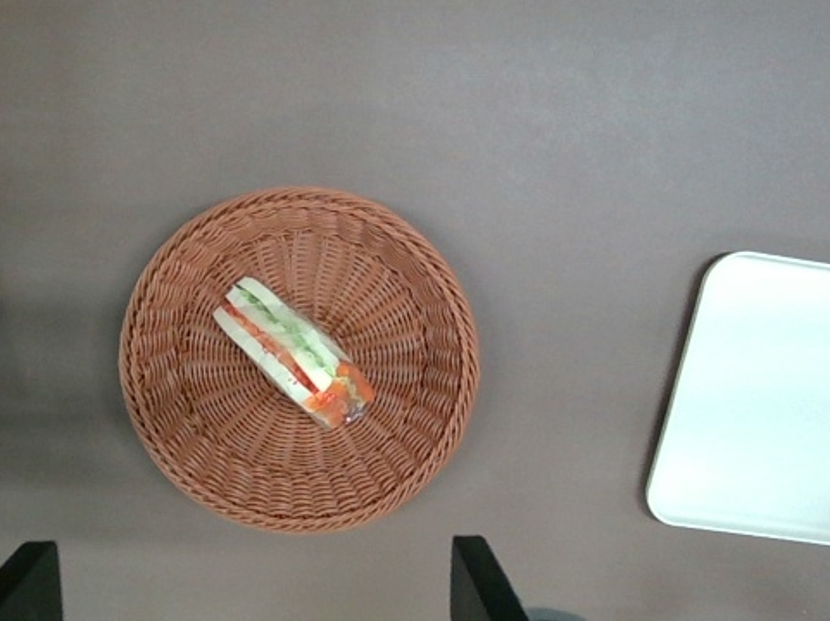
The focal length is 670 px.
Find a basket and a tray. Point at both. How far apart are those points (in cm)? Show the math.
Basket: pixel (188, 439), depth ≈ 58.4 cm
Tray: pixel (785, 402), depth ≈ 62.2 cm
Gap across the image ≈ 55.0 cm
Depth gap = 62.2 - 58.4 = 3.8 cm
Total distance = √(gap across the image² + depth gap²) = √(55.0² + 3.8²) = 55.1 cm
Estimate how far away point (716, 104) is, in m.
0.563
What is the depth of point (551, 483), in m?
0.638
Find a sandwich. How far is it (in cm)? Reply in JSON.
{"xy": [290, 357], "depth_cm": 49.4}
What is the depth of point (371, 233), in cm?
54.3
